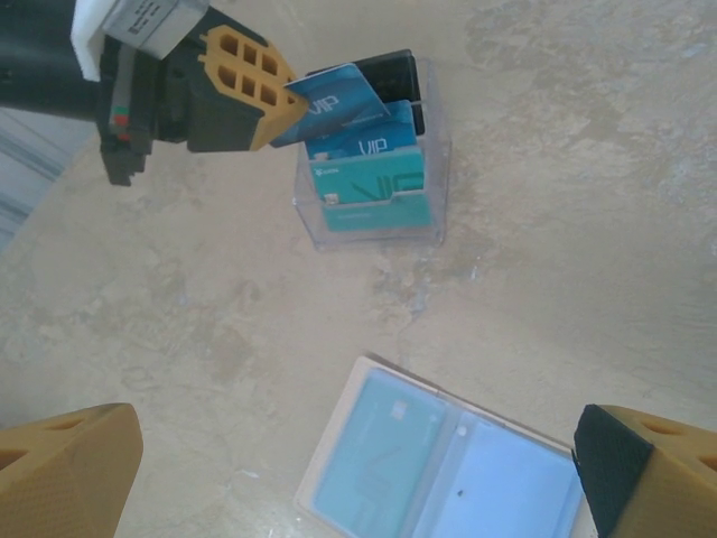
What's the depth of the pale teal rectangle seen at (381, 448) in this frame?
A. 151 mm B. 275 mm
B
Depth reading at the surface at (53, 20)?
A. 189 mm B. 116 mm C. 71 mm D. 307 mm
A
From the camera's point of view, how much farther is the surface at (123, 299) than the surface at (353, 400)?
A. 65 mm B. 138 mm
B
Estimate the camera's range to the surface at (439, 188).
A. 310 mm B. 175 mm C. 99 mm D. 56 mm
A
Give me the depth of the surface at (696, 404).
A. 460 mm B. 110 mm C. 225 mm
C
